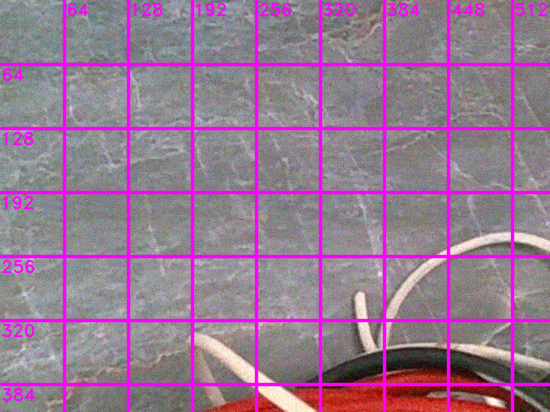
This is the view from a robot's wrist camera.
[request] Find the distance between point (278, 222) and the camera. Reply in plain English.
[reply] Estimated at 4.5 in.
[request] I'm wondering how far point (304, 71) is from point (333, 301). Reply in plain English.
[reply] I get 1.7 in.
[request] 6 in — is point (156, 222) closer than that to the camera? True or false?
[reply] true
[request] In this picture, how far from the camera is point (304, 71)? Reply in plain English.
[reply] Close to 4.9 in.
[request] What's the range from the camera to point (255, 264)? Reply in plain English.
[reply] 4.4 in from the camera.
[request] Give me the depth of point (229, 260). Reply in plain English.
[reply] I'd say 4.4 in.
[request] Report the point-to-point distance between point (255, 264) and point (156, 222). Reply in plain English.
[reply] About 0.7 in, straight-line.
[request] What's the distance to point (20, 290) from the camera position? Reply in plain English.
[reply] 4.1 in.
